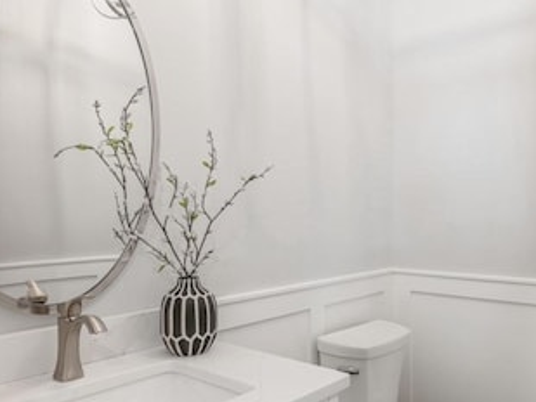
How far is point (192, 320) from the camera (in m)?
1.317
